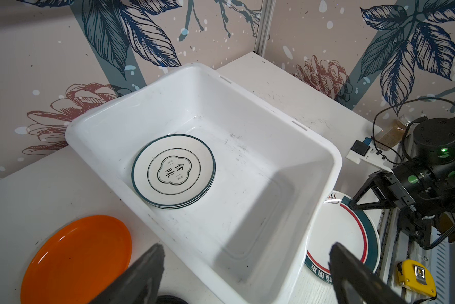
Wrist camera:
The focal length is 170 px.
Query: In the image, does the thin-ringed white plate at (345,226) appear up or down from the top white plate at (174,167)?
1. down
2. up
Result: 1.
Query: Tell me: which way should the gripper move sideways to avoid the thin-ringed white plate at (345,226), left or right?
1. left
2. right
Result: 1.
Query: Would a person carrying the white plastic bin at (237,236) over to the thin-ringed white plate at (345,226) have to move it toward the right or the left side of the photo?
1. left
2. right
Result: 2.
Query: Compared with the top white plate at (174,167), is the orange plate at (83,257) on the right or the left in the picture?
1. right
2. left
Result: 2.
